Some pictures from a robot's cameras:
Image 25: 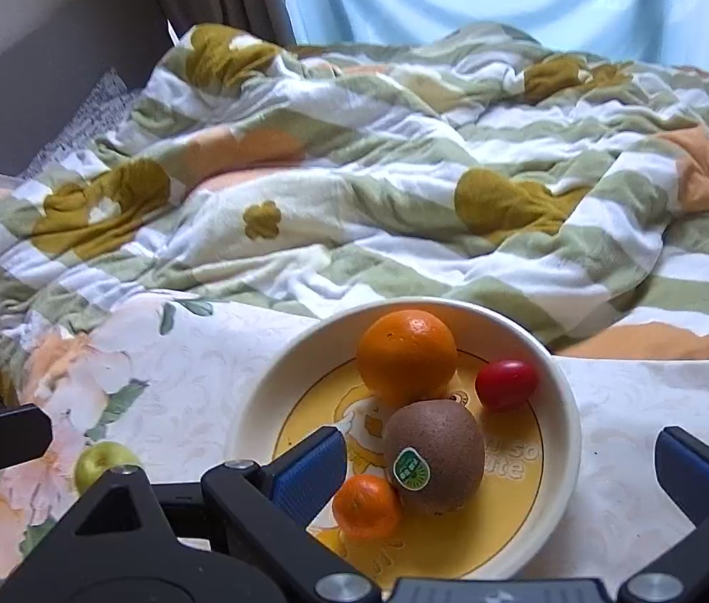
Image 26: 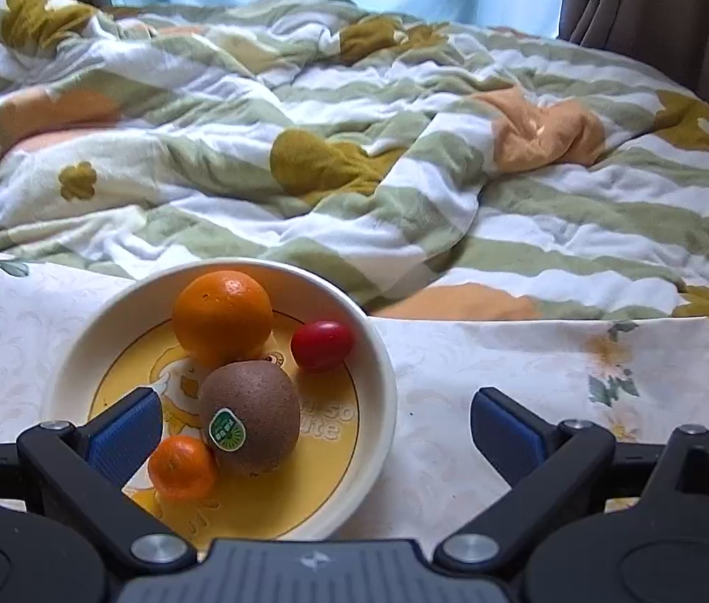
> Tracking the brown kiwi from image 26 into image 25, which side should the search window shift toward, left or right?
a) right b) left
a) right
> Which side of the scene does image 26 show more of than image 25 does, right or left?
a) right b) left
a) right
